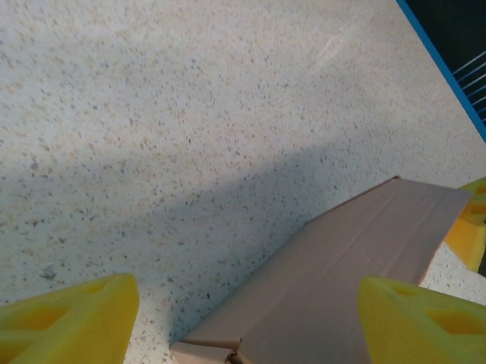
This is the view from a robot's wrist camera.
Operator: Would you need to slide right to line up with the paper box located at <342, 274>?
[A] Yes [B] No
Robot: A
Operator: Determine if the end effector, advanced 3 in along its pointing direction, would still be short of the paper box located at <342, 274>.
[A] Yes [B] No
Robot: B
